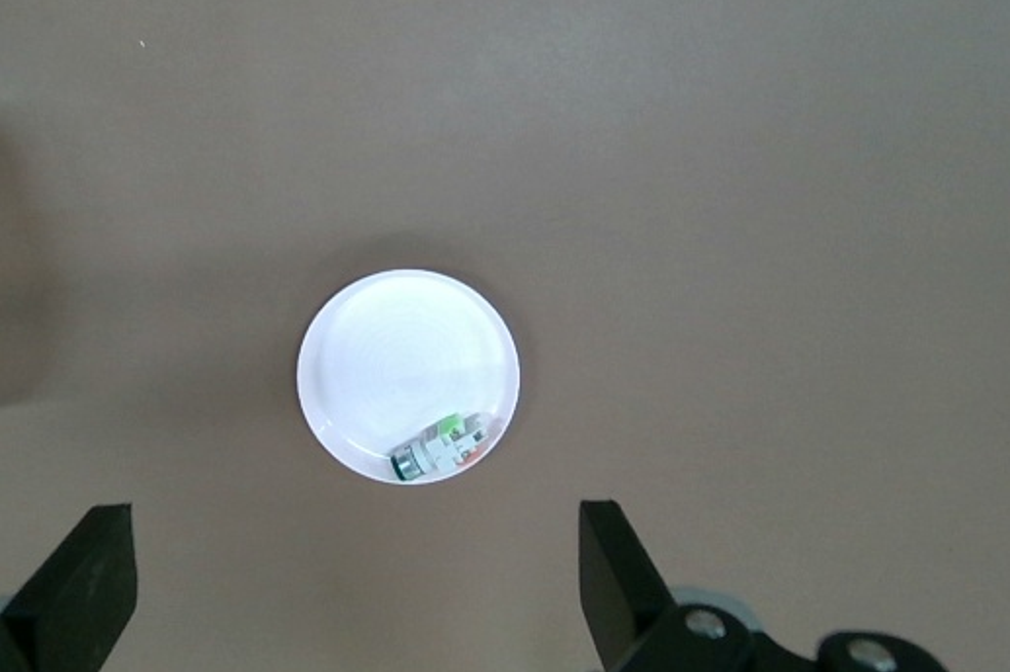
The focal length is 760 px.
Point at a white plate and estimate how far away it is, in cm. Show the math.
Location: (409, 350)
Edges: (297, 377), (518, 377)
Size in the image = 518 − 297 = 221 px
Physical size ≈ 18.5 cm
Depth = focal length × physical size / size in the image = 760 × 18.5 / 221 = 63.6 cm
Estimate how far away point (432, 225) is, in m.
0.628
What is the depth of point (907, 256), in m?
0.623
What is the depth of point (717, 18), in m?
0.601
